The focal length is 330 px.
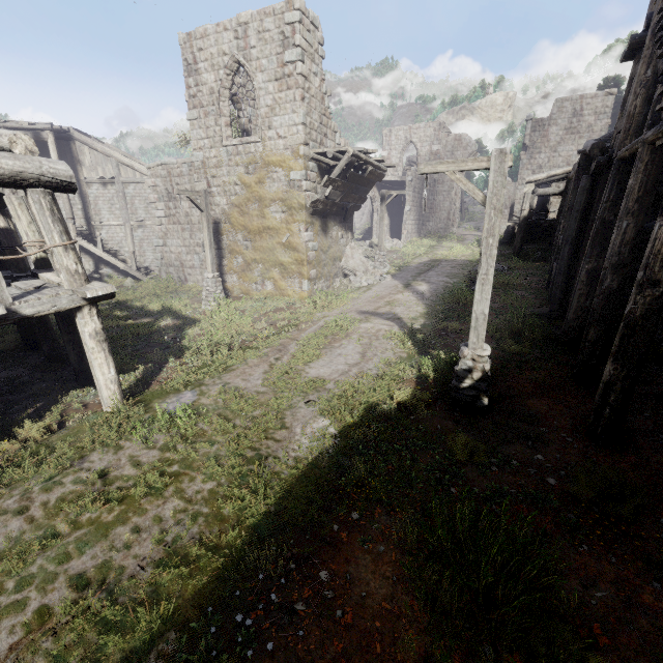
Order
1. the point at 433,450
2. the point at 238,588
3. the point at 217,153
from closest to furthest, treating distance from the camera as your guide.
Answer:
the point at 238,588, the point at 433,450, the point at 217,153

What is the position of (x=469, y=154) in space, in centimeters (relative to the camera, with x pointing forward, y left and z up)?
(3152, -1315, 1679)

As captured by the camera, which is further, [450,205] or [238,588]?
[450,205]

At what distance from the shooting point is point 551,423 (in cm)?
631

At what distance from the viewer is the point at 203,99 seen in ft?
48.7

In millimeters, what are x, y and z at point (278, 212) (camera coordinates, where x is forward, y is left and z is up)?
(14875, 2394, 5322)

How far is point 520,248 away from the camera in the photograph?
2223cm

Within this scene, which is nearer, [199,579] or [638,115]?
[199,579]

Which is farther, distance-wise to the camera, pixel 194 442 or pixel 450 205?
pixel 450 205

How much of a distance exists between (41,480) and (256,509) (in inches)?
133

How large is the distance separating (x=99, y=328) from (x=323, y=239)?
11417 mm

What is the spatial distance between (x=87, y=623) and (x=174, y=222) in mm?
19658

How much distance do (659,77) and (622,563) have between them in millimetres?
7901

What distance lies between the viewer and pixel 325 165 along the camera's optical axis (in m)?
15.6

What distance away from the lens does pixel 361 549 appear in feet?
13.1

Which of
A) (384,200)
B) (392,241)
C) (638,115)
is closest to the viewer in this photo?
(638,115)

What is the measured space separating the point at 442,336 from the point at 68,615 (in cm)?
1014

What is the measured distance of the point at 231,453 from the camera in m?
5.51

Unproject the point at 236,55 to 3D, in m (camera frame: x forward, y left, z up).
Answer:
(13.62, 3.89, 11.34)

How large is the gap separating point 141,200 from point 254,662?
27722mm

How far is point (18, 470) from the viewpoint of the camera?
5258 millimetres

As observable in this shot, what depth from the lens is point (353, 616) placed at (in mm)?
3328

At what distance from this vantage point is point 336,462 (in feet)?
17.9
